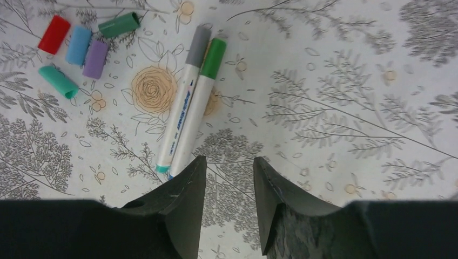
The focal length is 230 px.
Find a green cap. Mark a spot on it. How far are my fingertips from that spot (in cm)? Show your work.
Where the fingertips would meet: at (229, 161), depth ≈ 14.9 cm
Green cap: at (212, 63), depth ≈ 18.0 cm
Ahead = object depth − fingertip depth = 18.0 − 14.9 = 3.1 cm
Right of the fingertips ≈ -1.4 cm
Down from the fingertips ≈ -7.1 cm
Total distance = √(ahead² + right² + down²) = √(3.1² + (-1.4)² + (-7.1)²) = 7.9 cm
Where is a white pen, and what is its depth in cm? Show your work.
Pixel: (199, 44)
Edge pixels: (160, 172), (204, 27)
Span in the image = √((204 − 160)² + (172 − 27)²) = 152 px
Real span ≈ 12.2 cm
Depth = focal length × real span / span in the image = 230 × 12.2 / 152 = 18.5 cm
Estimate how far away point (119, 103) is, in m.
0.20
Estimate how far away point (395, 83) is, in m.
0.18
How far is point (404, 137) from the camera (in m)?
0.19
